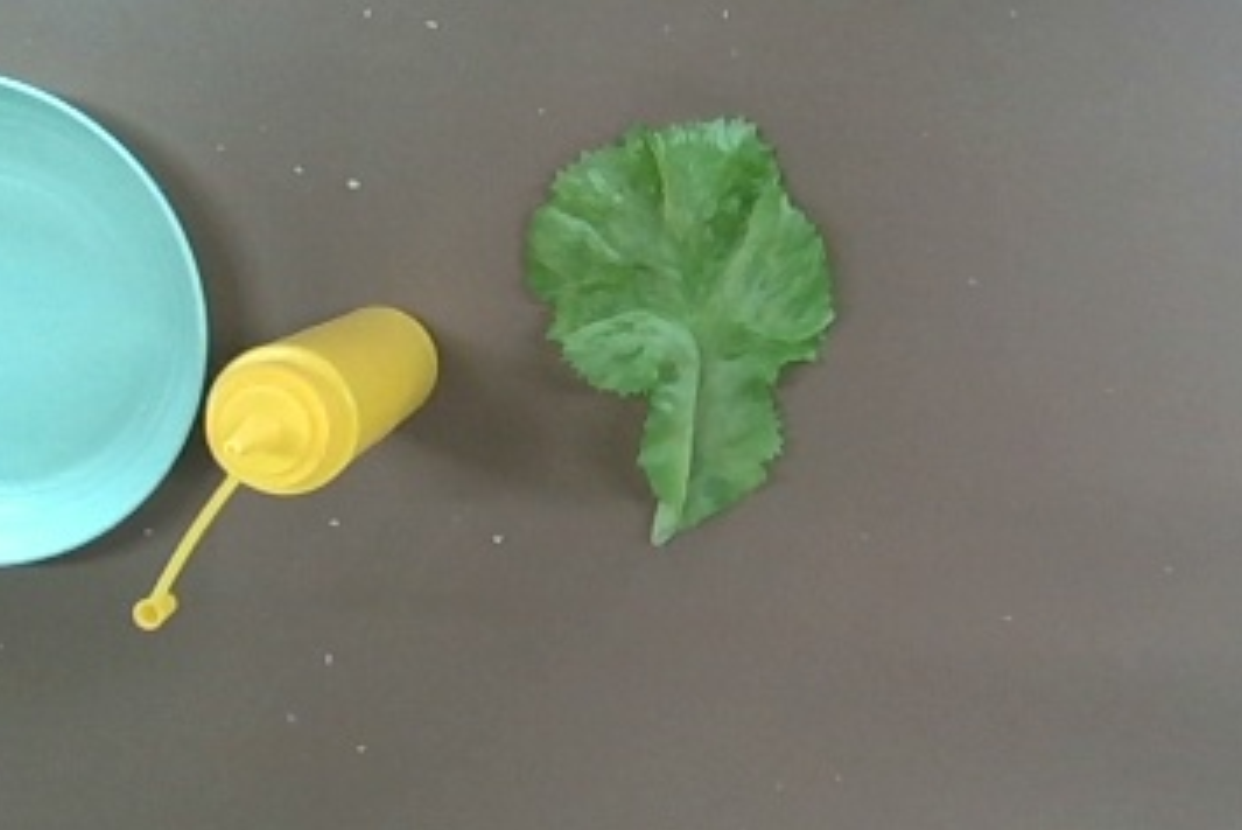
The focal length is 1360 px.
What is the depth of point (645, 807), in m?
0.593
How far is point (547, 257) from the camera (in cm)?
54.8
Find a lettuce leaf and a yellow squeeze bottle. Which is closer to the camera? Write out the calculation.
Lettuce leaf: pixel (676, 264), depth ≈ 54.4 cm
Yellow squeeze bottle: pixel (302, 404), depth ≈ 40.9 cm
Comparison: 40.9 < 54.4
Closer: yellow squeeze bottle
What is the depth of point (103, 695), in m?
0.587
